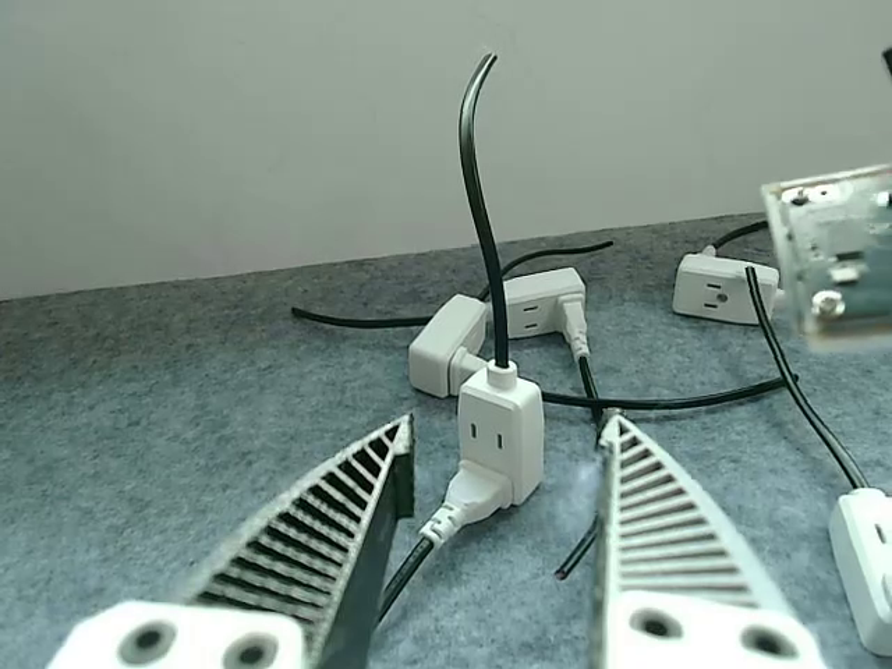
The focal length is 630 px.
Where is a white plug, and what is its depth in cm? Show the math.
Pixel: (862, 514)
Endpoints: (860, 489), (860, 637)
Apparent size = 637 - 489 = 148 px
True size ~ 4.8 cm
Distance = focal length * true size / apparent size = 630 * 4.8 / 148 = 20.4 cm
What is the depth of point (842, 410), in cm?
27.7
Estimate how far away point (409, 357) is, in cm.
30.1
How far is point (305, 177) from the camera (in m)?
0.42
